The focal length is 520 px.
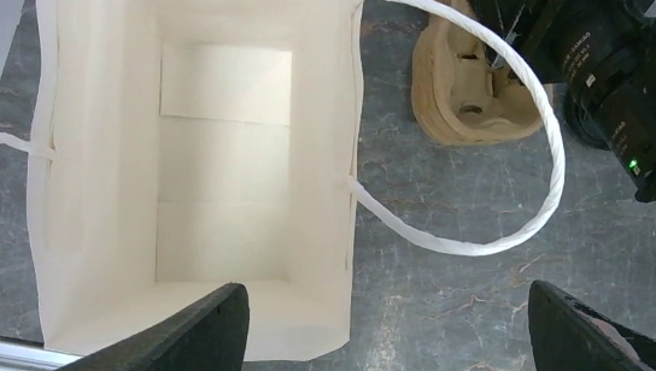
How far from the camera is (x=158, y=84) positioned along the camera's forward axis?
0.455m

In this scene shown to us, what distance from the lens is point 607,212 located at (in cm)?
52.5

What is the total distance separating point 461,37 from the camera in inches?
17.06

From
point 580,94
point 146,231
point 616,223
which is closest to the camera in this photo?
point 580,94

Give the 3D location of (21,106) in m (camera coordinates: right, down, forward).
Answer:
(-0.241, -0.061, 0.452)

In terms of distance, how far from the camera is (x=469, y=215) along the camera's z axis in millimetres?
500

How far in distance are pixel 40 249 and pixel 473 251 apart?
15.3 cm

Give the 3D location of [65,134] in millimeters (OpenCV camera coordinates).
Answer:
(-100, -19, 217)

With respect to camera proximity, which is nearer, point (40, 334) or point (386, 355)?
point (40, 334)

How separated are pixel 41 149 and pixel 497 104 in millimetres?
361

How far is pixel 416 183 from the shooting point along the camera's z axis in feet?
1.624

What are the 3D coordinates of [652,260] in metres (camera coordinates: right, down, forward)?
(0.358, 0.082, 0.528)

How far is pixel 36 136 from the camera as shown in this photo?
200 millimetres

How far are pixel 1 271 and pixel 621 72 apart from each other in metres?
0.463

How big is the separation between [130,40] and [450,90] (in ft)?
0.778

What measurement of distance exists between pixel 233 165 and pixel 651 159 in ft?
1.074

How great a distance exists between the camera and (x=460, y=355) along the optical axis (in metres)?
0.484

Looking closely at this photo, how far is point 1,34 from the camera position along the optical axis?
18.21 inches

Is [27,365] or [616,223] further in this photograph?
[616,223]

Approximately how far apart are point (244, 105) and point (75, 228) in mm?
262

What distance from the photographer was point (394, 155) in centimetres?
49.4

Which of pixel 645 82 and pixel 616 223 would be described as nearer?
pixel 645 82

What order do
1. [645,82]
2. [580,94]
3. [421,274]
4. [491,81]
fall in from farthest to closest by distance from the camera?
[421,274] → [491,81] → [580,94] → [645,82]
